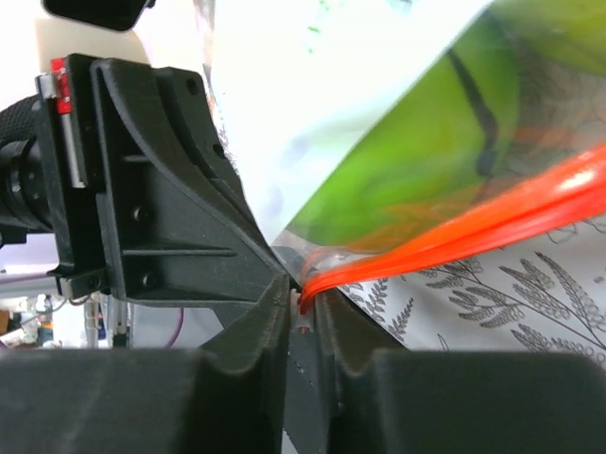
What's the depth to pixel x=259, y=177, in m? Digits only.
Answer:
0.122
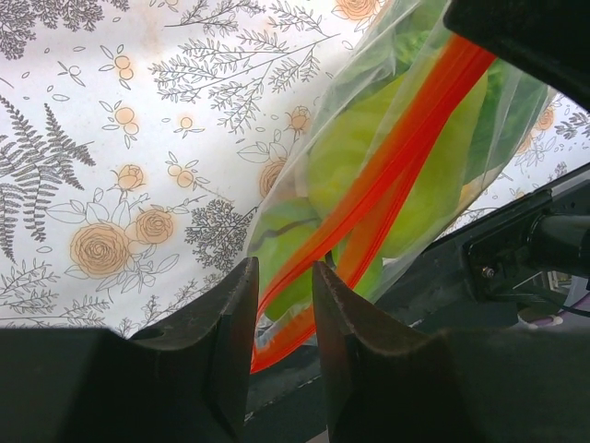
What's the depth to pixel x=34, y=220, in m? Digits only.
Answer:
0.247
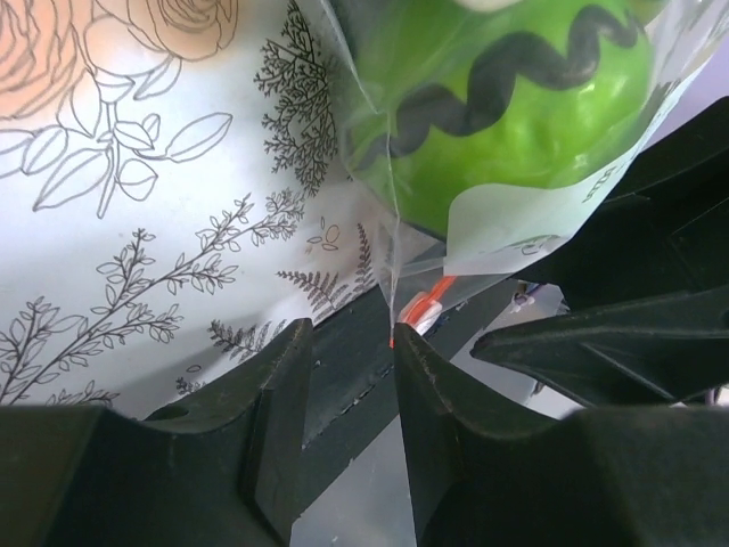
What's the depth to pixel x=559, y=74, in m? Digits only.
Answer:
0.084
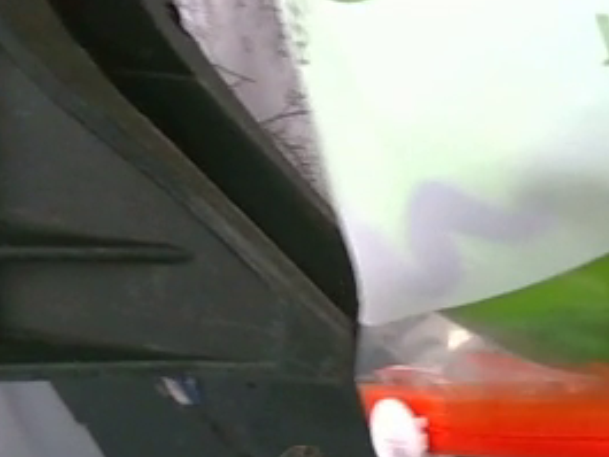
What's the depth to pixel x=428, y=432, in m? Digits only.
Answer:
0.141
